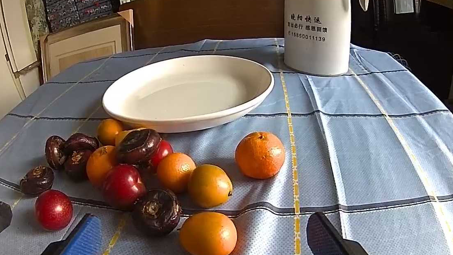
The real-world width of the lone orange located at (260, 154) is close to 4.8 cm.
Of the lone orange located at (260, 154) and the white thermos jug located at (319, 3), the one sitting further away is the white thermos jug.
